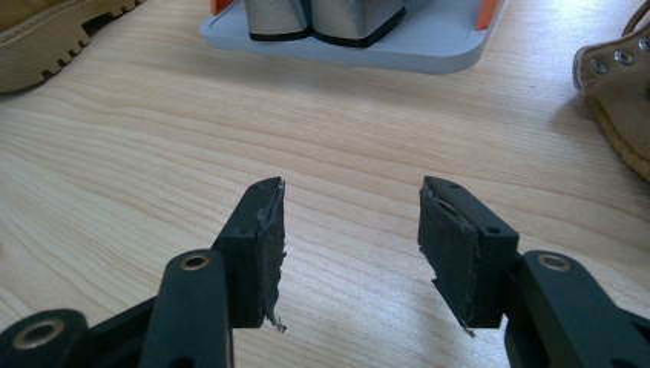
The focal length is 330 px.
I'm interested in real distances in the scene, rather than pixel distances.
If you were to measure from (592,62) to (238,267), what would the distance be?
0.190 m

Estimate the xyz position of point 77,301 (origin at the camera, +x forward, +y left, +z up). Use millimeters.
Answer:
(165, 123, -59)

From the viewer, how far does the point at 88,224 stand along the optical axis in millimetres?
196

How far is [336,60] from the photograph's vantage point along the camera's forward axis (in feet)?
0.778

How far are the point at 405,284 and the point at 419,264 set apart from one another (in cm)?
1.0

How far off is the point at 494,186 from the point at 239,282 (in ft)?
0.414

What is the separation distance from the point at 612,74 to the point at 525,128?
4.5 cm

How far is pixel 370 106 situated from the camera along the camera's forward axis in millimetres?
202

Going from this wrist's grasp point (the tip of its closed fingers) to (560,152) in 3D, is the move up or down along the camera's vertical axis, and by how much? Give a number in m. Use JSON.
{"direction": "up", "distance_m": 0.021}

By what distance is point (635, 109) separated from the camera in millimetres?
141

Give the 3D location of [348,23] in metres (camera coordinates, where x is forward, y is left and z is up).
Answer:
(0.212, -0.016, 0.102)

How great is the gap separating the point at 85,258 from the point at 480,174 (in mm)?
211

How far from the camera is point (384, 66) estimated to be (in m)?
0.221

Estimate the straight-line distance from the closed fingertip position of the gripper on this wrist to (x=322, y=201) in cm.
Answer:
5.7

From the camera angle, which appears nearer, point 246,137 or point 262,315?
point 262,315

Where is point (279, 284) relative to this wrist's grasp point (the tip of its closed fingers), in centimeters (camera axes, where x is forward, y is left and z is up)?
(3.4, 2.8, -3.8)

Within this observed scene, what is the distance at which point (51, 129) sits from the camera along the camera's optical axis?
273 mm

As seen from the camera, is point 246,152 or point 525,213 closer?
point 525,213

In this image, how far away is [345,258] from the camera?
0.483 ft

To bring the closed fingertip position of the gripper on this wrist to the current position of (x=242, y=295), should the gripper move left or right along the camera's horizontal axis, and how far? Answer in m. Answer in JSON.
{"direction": "left", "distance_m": 0.027}

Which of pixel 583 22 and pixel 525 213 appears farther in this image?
pixel 583 22

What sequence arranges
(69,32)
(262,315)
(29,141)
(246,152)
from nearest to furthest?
(262,315), (246,152), (29,141), (69,32)

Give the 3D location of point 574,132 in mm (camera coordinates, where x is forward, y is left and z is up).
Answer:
(159, -120, 24)

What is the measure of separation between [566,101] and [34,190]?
1.095 ft

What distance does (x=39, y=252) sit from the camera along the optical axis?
7.55 inches

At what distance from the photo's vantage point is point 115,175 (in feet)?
0.715

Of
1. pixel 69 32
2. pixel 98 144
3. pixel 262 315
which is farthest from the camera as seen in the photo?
pixel 69 32
